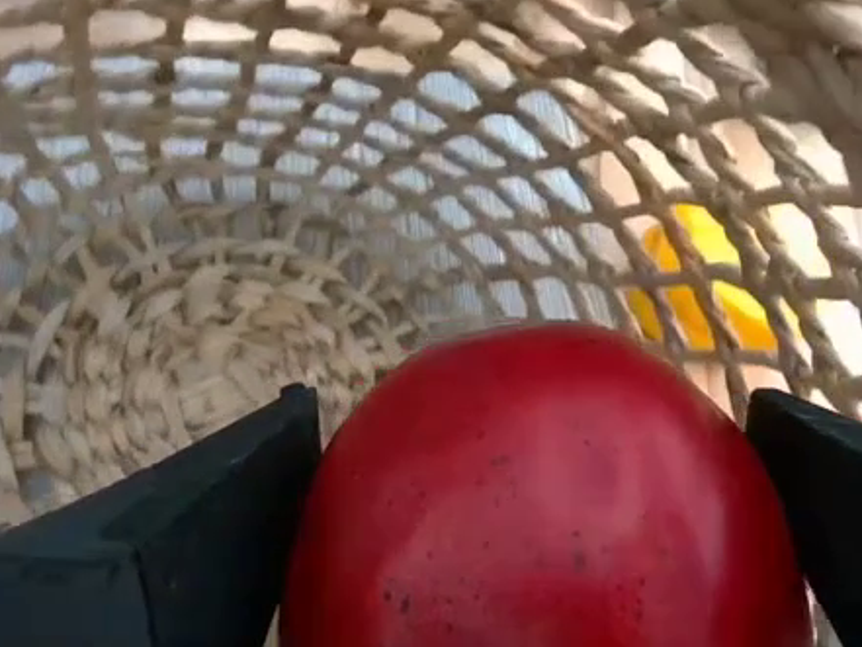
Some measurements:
(1) Tell me how far into the scene the glossy red tomato seen at <542, 517> sits, measured from the camera. (in inches)
Solution: 2.9
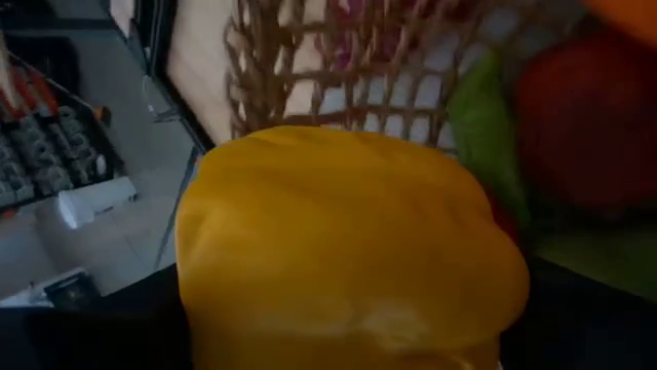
(2) Tell me how far into the scene the yellow toy pepper seen at <352, 270> sits, measured from the camera. (in inches)
Solution: 2.4
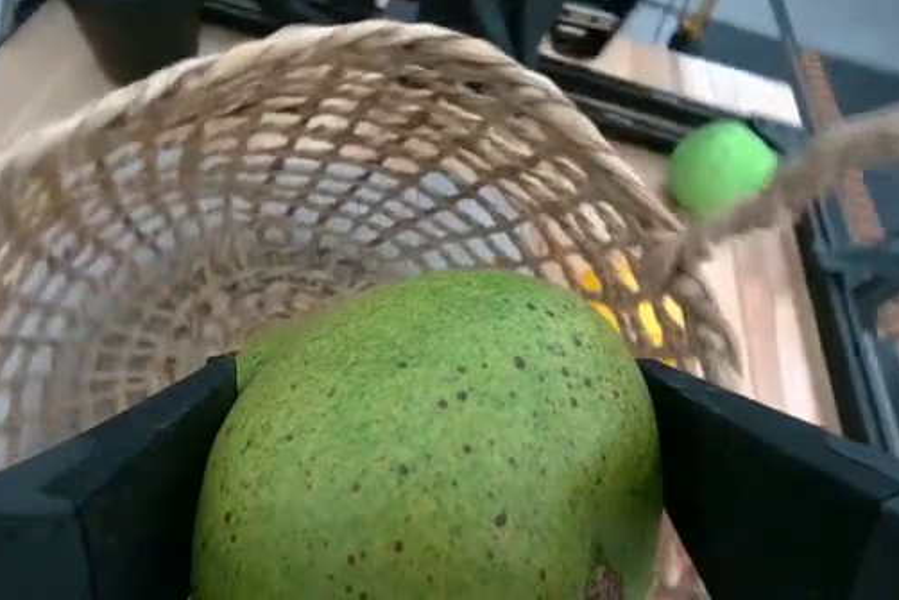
(3) Tell me how far into the scene the basket seen at <332, 160> sits, measured from the camera. (in inches)
Solution: 13.6
